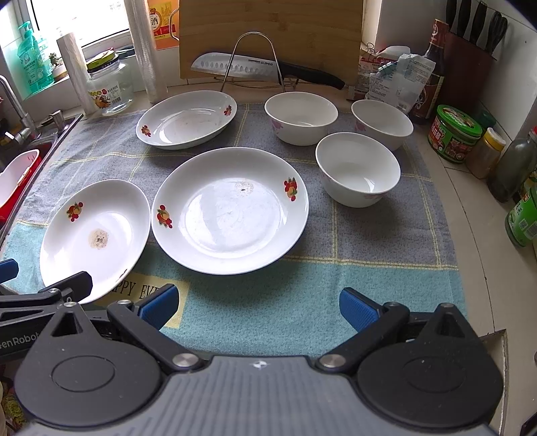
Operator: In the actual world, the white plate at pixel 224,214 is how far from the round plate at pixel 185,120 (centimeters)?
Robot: 24.1 cm
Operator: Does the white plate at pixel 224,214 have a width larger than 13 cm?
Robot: yes
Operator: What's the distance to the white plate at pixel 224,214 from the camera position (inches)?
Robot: 12.0 in
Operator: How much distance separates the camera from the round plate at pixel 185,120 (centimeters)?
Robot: 42.2 cm
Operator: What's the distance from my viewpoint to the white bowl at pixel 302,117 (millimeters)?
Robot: 393 mm
